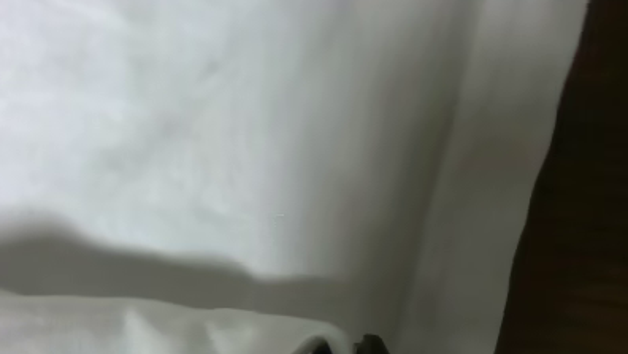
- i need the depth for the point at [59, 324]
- 11.6 cm
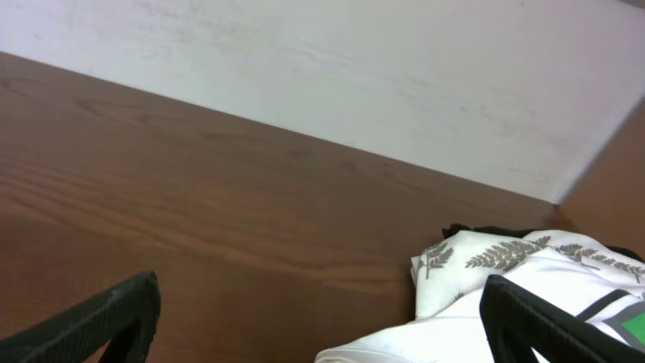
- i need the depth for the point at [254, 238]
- 35.0 cm
